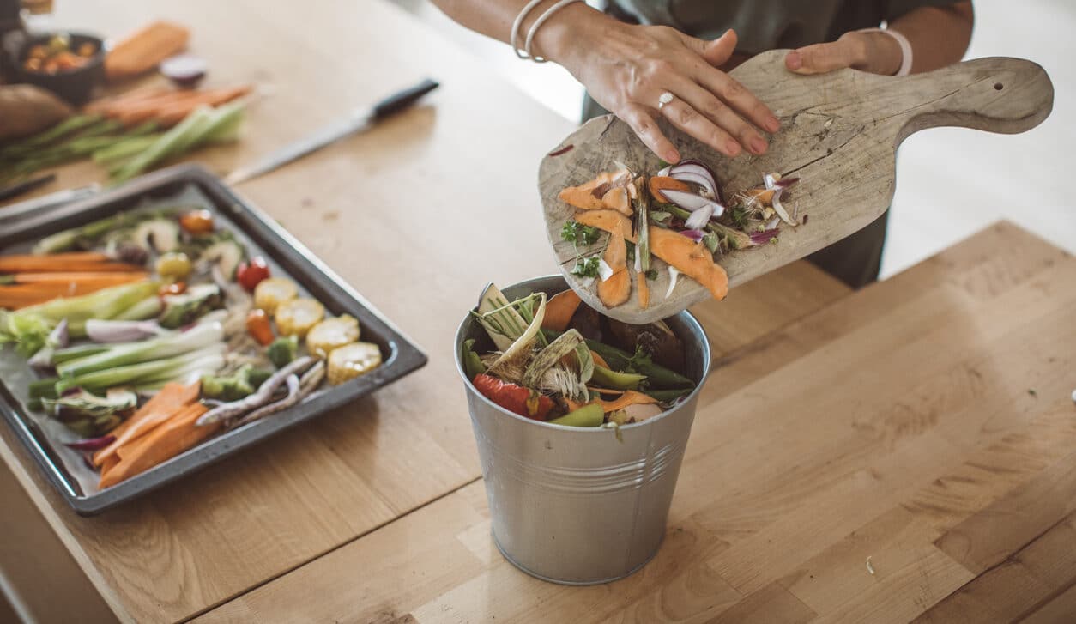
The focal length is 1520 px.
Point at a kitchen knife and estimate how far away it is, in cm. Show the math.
Position in the image: (334, 132)
Edge pixels: (226, 182), (437, 83)
Apparent size = sqrt((437 - 226)^2 + (182 - 83)^2) = 233 px
True size ≈ 24.5 cm
Depth = focal length * true size / apparent size = 1520 * 24.5 / 233 = 159.8 cm
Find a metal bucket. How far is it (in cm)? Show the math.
Position in the image: (583, 474)
Edge pixels: (543, 578), (681, 312)
Apparent size = sqrt((681 - 543)^2 + (578 - 312)^2) = 300 px
True size ≈ 20.1 cm
Depth = focal length * true size / apparent size = 1520 * 20.1 / 300 = 101.8 cm
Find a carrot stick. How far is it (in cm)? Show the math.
Position in the image: (160, 445)
Edge pixels: (99, 484), (208, 410)
Apparent size = sqrt((208 - 99)^2 + (484 - 410)^2) = 132 px
True size ≈ 10.0 cm
Depth = focal length * true size / apparent size = 1520 * 10.0 / 132 = 115.2 cm
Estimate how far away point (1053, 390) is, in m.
1.23
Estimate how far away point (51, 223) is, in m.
1.43
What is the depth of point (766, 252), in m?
1.05
